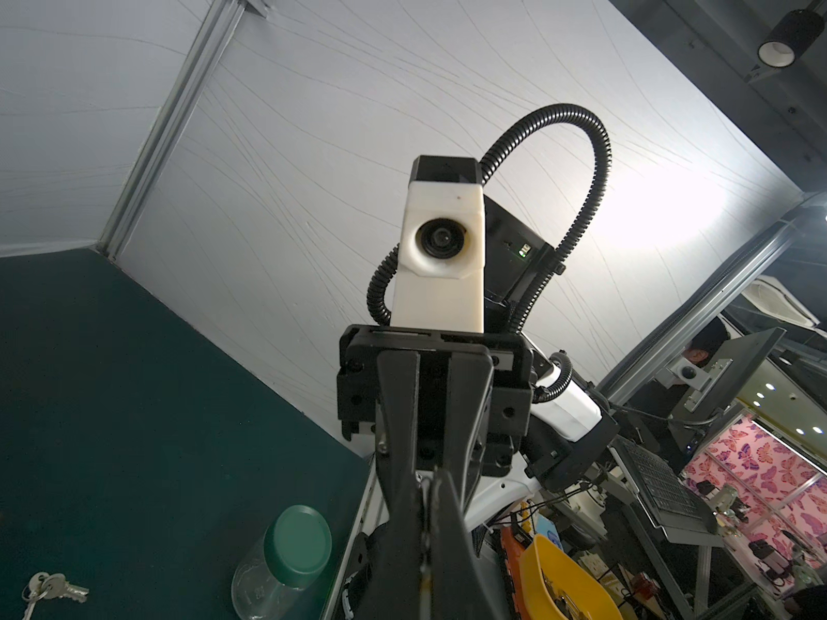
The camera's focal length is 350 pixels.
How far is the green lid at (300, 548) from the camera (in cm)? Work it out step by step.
Actual span ~ 7.8 cm
Endpoints: (273, 523), (322, 569)
Apparent span = sqrt((322 - 273)**2 + (569 - 523)**2) = 67 px
Depth = focal length * actual span / apparent span = 350 * 7.8 / 67 = 40.7 cm
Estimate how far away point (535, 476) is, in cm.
45.5
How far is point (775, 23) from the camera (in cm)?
179.6
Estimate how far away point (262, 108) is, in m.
0.69
